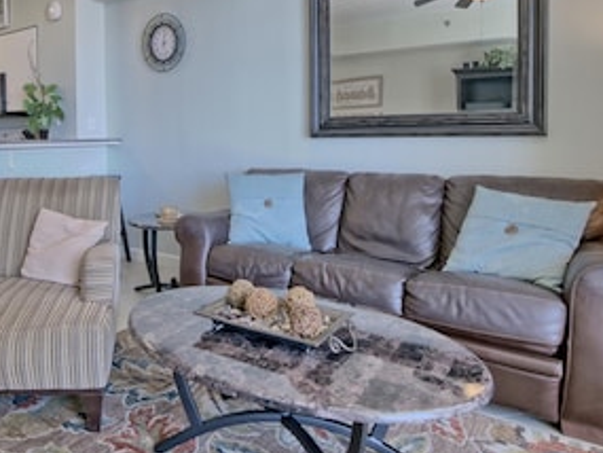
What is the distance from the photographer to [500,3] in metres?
2.76

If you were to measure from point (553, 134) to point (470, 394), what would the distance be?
1.83 metres

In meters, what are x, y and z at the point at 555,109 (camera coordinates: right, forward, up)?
(1.20, 2.77, 0.61)

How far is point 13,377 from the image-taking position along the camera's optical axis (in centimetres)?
170

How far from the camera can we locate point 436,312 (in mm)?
2264

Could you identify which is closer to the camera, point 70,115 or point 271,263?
point 271,263

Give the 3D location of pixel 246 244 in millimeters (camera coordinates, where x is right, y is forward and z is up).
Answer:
(-334, 2845, -84)

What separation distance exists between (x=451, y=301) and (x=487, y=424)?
0.44 metres

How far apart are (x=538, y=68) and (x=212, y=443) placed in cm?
230

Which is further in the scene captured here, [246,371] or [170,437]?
[170,437]

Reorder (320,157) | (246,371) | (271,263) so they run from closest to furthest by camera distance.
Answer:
1. (246,371)
2. (271,263)
3. (320,157)

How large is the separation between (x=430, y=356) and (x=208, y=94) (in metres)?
2.67

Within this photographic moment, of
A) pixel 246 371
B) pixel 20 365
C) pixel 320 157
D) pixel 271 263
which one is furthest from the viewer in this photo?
pixel 320 157

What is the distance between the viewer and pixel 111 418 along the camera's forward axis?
194 centimetres

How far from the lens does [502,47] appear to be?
2.81 m

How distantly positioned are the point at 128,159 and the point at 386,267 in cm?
258

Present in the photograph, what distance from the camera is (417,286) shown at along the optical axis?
2.31 metres

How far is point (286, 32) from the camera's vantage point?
10.9ft

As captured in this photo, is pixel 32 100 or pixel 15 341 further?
pixel 32 100

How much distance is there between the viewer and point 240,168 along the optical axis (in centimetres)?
366

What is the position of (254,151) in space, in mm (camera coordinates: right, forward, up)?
(-361, 3576, 544)

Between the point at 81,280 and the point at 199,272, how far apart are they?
0.86m

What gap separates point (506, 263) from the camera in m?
2.43
